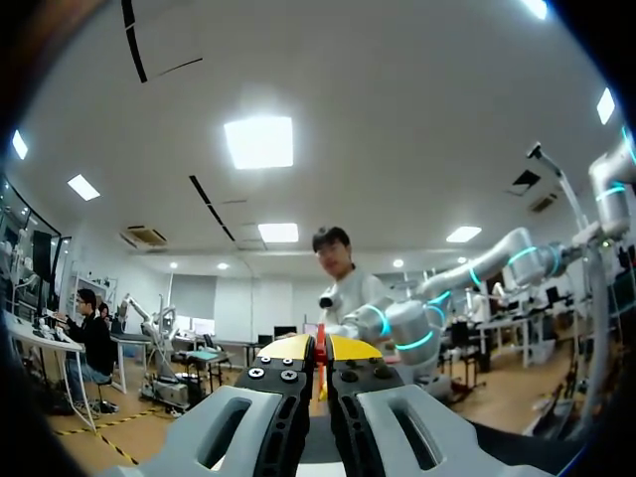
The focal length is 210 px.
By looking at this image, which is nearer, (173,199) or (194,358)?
(194,358)

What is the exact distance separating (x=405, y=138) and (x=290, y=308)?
427.6cm

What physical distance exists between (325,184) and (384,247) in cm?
233.3

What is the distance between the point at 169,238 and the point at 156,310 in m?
2.51

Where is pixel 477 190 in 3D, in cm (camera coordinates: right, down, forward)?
(227.7, -82.1, 241.9)

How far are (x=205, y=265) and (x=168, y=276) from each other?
6.515ft

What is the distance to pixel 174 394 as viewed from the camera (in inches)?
57.26

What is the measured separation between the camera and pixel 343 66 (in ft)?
3.53

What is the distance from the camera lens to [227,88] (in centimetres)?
113.0

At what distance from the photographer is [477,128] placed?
1449 millimetres

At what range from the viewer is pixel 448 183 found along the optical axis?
2.33 m

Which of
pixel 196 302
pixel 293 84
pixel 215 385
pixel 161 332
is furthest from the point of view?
pixel 196 302

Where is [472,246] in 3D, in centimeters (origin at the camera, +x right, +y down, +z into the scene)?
(392.6, 2.8, 453.4)

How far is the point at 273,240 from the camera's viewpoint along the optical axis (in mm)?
3565

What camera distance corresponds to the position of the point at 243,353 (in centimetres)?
430.1

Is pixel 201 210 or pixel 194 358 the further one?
pixel 201 210

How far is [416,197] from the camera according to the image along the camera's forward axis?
2.63 m

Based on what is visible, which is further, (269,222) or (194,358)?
(269,222)

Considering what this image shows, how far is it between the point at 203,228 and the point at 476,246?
6.24 metres

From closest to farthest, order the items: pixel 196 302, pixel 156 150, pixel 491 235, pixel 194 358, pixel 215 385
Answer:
pixel 156 150 → pixel 194 358 → pixel 215 385 → pixel 491 235 → pixel 196 302

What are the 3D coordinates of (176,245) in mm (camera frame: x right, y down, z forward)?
(-2938, 2, 3484)

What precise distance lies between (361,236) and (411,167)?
171.5 centimetres

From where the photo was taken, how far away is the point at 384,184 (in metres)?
2.39
